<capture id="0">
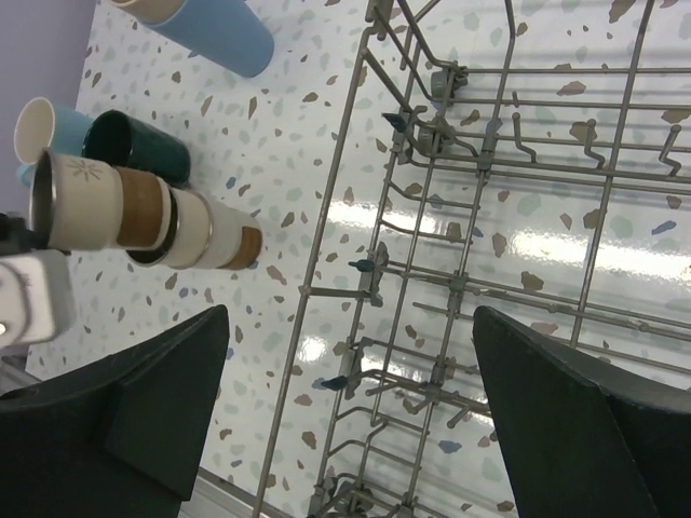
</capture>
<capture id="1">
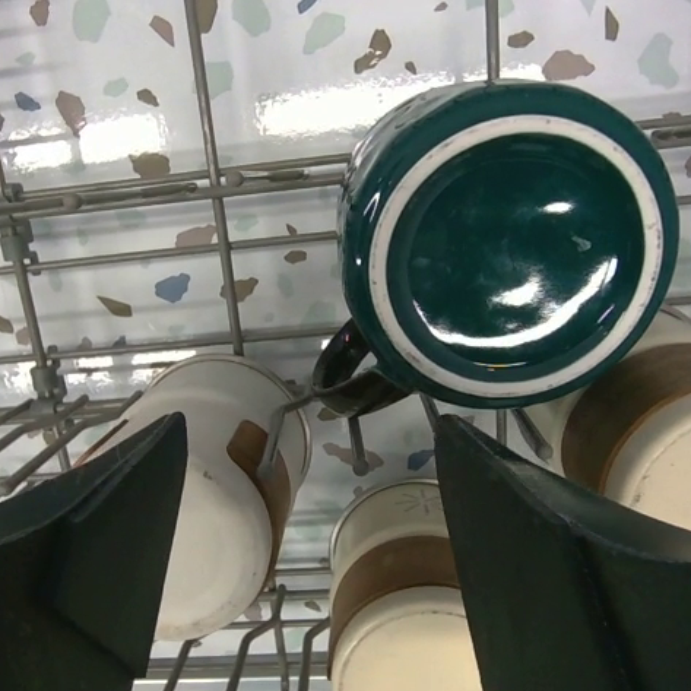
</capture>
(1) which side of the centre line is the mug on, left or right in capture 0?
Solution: Left.
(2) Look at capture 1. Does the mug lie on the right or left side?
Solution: Right.
